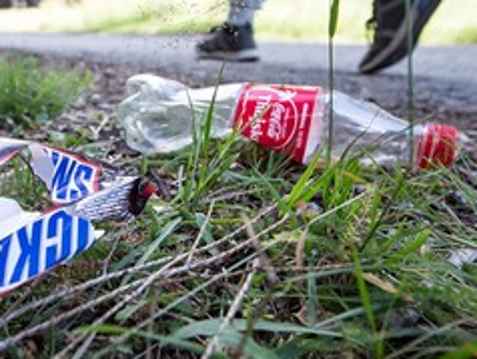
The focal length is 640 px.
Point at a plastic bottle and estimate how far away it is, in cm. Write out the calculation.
Position in the image: (275, 123)
Edges: (119, 107), (455, 143)
Apparent size = √((455 − 119)² + (143 − 107)²) = 338 px
True size ≈ 23.1 cm
Distance = focal length × true size / apparent size = 640 × 23.1 / 338 = 43.7 cm
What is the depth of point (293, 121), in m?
0.410
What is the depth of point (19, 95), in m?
0.558
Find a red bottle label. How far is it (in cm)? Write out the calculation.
Position in the image: (277, 117)
Edges: (237, 107), (309, 125)
Apparent size = √((309 − 237)² + (125 − 107)²) = 74 px
True size ≈ 4.8 cm
Distance = focal length × true size / apparent size = 640 × 4.8 / 74 = 41.5 cm
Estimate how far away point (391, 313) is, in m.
0.274
